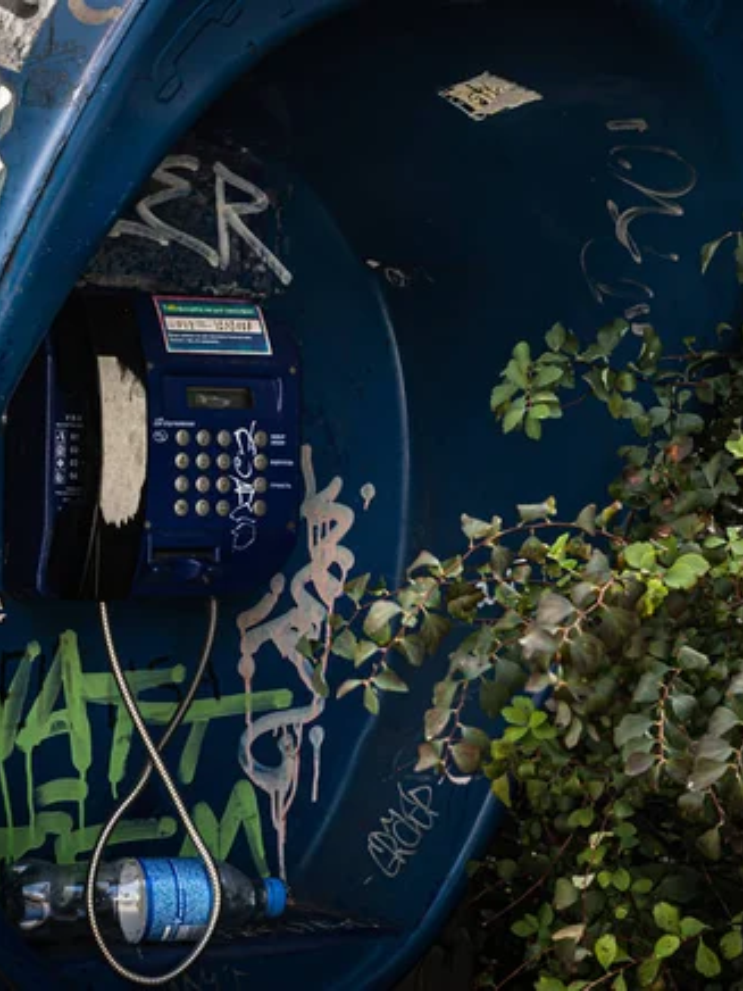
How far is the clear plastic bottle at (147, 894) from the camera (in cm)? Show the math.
Edge pixels: (7, 900), (286, 900)
Real size ≈ 36.5 cm
Size in pixels = 286 − 7 = 279 px
Focal length ≈ 1950 px
Distance = focal length × real size ÷ size in pixels = 1950 × 36.5 ÷ 279 = 255.1 cm
